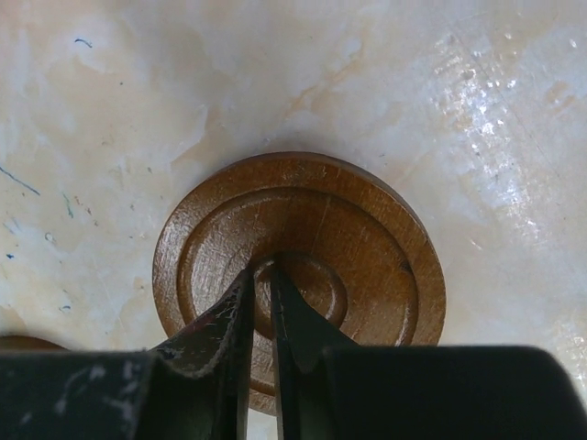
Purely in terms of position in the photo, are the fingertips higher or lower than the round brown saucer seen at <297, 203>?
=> lower
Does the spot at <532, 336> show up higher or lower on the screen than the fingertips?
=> lower
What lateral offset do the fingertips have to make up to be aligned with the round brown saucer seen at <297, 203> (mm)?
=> right: 12
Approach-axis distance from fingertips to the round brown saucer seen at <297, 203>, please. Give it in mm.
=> 11
